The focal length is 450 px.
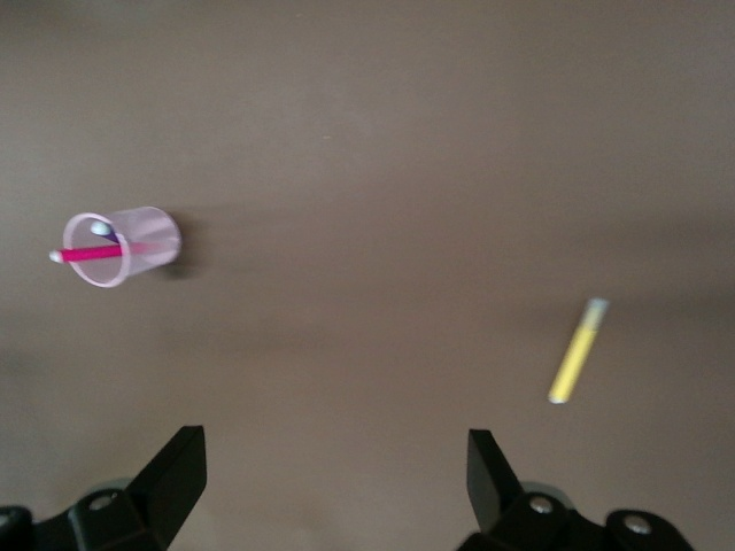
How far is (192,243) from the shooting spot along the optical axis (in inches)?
24.03

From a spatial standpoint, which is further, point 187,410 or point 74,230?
point 187,410

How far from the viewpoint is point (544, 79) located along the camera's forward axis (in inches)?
17.49

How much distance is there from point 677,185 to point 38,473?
1133 mm

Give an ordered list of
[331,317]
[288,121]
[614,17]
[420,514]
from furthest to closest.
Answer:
[420,514]
[331,317]
[288,121]
[614,17]

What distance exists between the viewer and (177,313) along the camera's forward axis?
2.134 ft

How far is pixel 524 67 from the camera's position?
44.6cm

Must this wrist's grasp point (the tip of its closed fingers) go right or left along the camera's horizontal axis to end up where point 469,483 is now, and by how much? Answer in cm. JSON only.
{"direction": "right", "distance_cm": 4.3}

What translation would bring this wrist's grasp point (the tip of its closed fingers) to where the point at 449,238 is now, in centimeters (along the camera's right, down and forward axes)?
(10.2, -10.5, 34.9)

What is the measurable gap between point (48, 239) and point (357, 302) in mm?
505

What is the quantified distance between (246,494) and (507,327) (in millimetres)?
498

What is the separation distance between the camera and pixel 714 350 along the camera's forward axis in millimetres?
467

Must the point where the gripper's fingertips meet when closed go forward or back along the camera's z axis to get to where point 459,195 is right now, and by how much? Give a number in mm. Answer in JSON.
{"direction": "forward", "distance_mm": 333}

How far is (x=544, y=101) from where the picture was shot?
0.450 metres

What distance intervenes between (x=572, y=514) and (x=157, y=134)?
2.061 feet

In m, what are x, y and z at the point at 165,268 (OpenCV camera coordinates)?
(-0.293, -0.013, 0.634)

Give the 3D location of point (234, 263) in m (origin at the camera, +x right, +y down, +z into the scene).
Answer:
(-0.183, -0.019, 0.600)

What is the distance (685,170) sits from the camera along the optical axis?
1.417 feet

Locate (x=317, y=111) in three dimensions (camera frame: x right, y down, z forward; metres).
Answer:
(-0.062, -0.193, 0.516)

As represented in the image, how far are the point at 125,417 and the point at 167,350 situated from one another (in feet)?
0.561

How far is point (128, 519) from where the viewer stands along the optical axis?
0.102 m

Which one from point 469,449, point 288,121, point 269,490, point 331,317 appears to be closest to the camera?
point 469,449

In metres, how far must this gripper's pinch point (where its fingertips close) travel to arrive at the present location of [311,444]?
0.522

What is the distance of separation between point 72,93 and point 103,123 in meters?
0.060

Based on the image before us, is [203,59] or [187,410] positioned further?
[187,410]

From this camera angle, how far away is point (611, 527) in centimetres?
9.6

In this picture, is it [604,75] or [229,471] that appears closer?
[604,75]
